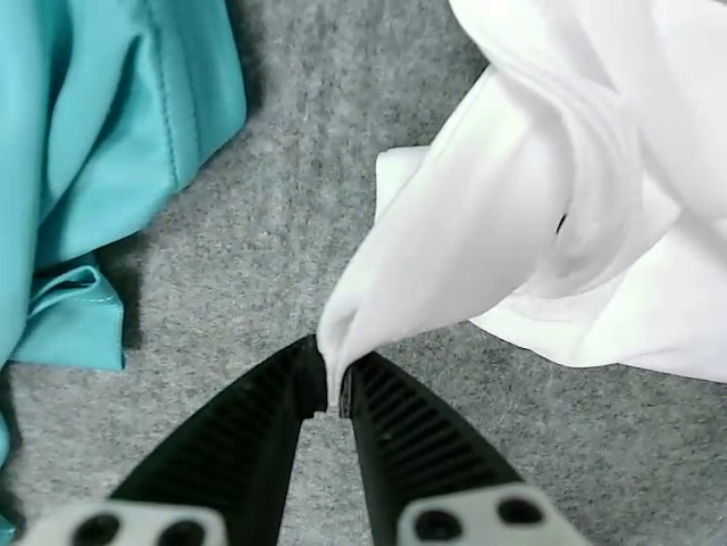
Operator: What is the depth value of pixel (517, 484) in millimeters?
Robot: 81 mm, roughly.
Operator: Checking: how far is pixel (43, 360) from my camera right now in millimeters?
Robot: Roughly 181 mm from the viewpoint.
Operator: Guess how far pixel (506, 83) is from the lens. I need it in millimeters.
Robot: 130 mm or so.
Operator: Determine the distance from pixel (220, 188) to pixel (277, 309). I need it in millimeters.
Robot: ~47 mm
Operator: Distance of pixel (168, 195) from the lens in millimeters?
Robot: Looks like 143 mm.
